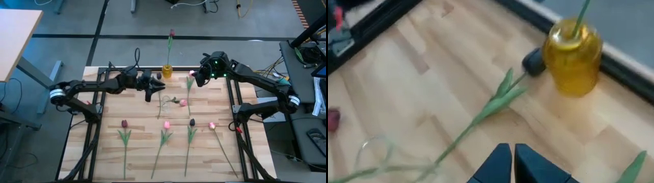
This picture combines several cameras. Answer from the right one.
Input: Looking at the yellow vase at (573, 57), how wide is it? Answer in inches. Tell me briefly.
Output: Measured across, the yellow vase at (573, 57) comes to 2.7 inches.
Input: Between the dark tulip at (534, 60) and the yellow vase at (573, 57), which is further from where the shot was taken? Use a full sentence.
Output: Seen from the camera, of the yellow vase at (573, 57) and the dark tulip at (534, 60) the further one is the dark tulip.
